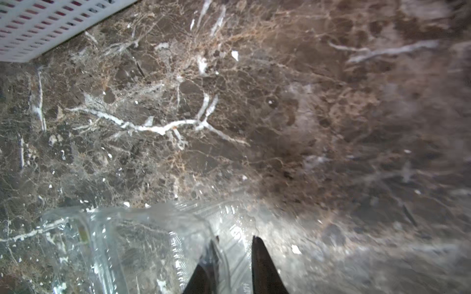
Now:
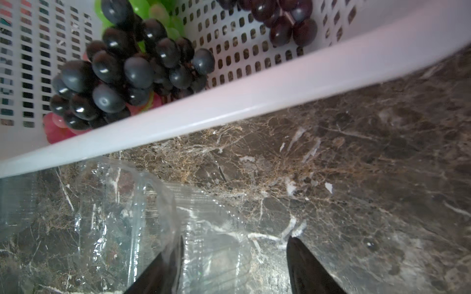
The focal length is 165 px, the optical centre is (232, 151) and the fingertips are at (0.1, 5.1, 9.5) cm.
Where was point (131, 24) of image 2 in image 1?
out of view
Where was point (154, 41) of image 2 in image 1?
out of view
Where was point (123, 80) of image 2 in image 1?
out of view
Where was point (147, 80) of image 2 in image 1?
out of view
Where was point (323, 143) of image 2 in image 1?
[228, 10]
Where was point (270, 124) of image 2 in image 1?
[179, 2]
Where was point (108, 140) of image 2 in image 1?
out of view
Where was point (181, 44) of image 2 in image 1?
out of view
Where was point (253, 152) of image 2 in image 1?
[167, 37]
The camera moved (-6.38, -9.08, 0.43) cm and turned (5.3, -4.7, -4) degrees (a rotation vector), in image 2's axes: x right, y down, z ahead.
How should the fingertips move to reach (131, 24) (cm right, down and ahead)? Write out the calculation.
Same point in image 1: out of view, so can't triangulate
Depth by eye ≈ 11.4 cm
Right of the camera ≈ -7.0 cm
Down from the camera ≈ -8.2 cm
From the fingertips = (right, down, depth) - fingertips = (-7.0, -8.2, 11.4) - (0.1, 5.1, 9.5) = (-7.1, -13.3, 1.9) cm
Between the fingers? no
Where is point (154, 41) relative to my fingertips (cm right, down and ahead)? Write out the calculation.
Same point in image 1: out of view, so can't triangulate
Depth by eye ≈ 11.9 cm
Right of the camera ≈ -5.6 cm
Down from the camera ≈ -7.4 cm
From the fingertips = (right, down, depth) - fingertips = (-5.6, -7.4, 11.9) - (0.1, 5.1, 9.5) = (-5.7, -12.5, 2.4) cm
Between the fingers? no
